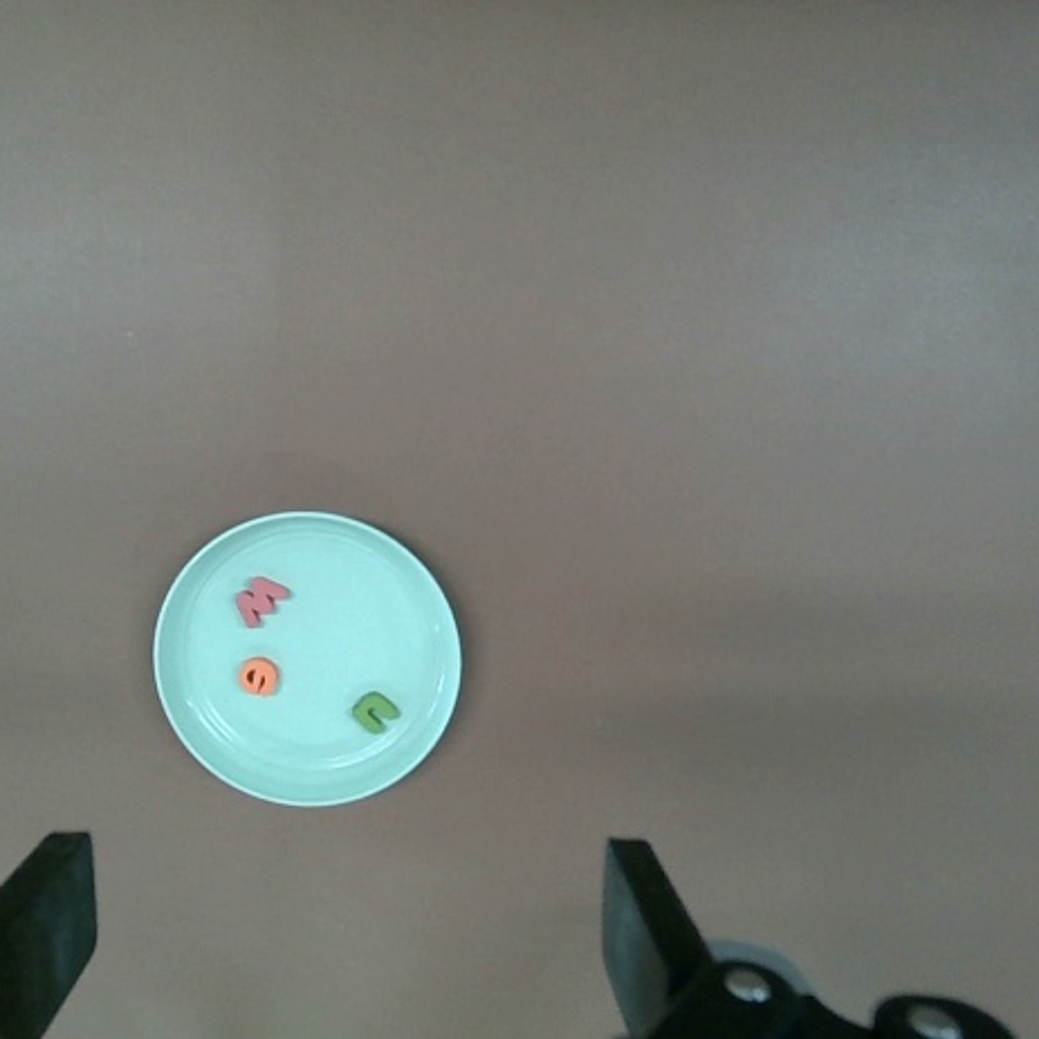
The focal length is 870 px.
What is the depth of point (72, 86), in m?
0.527
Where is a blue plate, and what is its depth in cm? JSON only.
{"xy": [360, 627], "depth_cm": 57.7}
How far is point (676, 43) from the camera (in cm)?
51.4
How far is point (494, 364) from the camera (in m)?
0.550
